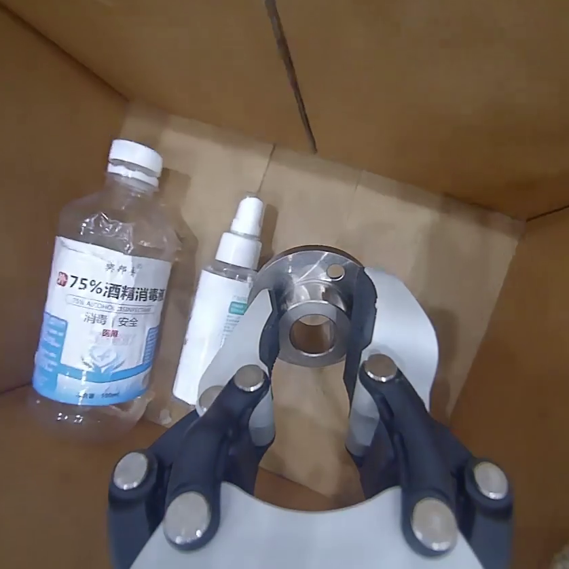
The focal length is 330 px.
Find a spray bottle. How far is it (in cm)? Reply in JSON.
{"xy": [221, 311], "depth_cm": 19.3}
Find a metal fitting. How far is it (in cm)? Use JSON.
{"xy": [311, 291], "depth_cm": 12.4}
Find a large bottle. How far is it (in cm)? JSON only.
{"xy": [100, 305], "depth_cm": 17.7}
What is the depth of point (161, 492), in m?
0.068
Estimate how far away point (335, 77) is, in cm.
11.9
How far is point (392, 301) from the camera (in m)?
0.103
